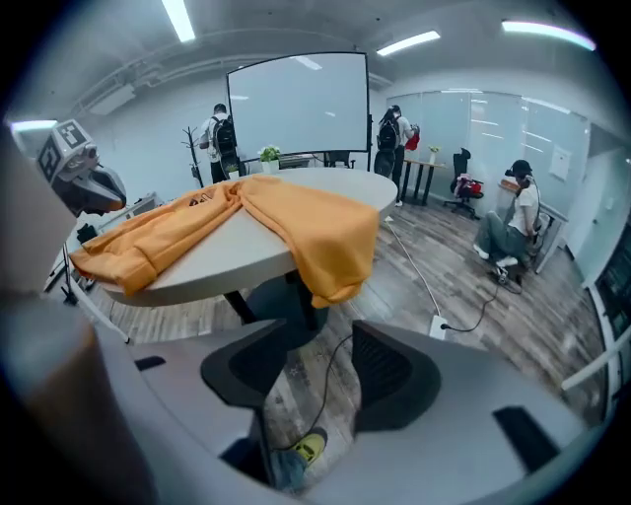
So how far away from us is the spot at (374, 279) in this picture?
105.8 cm
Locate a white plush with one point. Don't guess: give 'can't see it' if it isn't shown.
can't see it
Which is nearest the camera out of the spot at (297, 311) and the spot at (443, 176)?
the spot at (297, 311)
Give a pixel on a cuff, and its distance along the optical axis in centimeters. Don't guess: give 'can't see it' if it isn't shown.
(345, 295), 17.0 cm
